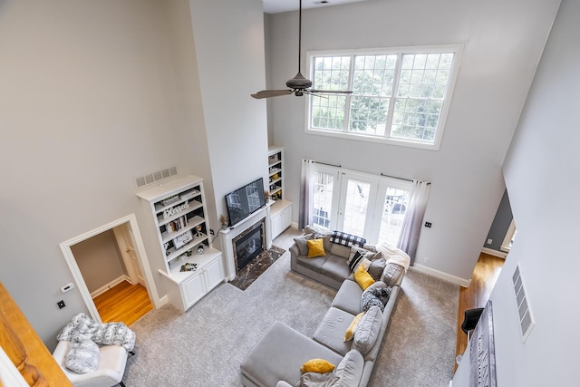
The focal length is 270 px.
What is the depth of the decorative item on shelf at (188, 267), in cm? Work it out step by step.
Edges: (180, 267), (197, 267)
Actual size ≈ 33.0 cm
Apparent size = 197 - 180 = 17 px
Distance from the camera = focal length · actual size / apparent size = 270 · 33.0 / 17 = 524.1 cm
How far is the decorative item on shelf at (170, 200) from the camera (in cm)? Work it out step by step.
Edges: (161, 204), (178, 197)
Actual size ≈ 34.8 cm
Apparent size = √((178 - 161)² + (204 - 197)²) = 18 px
Distance from the camera = focal length · actual size / apparent size = 270 · 34.8 / 18 = 522.0 cm
